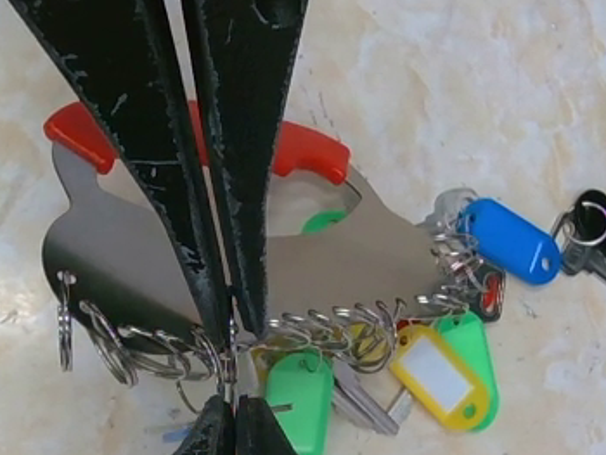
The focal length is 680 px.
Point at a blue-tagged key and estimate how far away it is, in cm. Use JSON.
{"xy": [513, 244], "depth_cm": 25.8}
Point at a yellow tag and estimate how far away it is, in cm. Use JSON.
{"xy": [428, 367], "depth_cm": 25.6}
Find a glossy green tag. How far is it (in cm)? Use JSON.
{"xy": [463, 331], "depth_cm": 25.8}
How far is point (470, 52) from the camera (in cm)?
27.2
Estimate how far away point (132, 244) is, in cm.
16.2
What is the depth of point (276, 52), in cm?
10.0
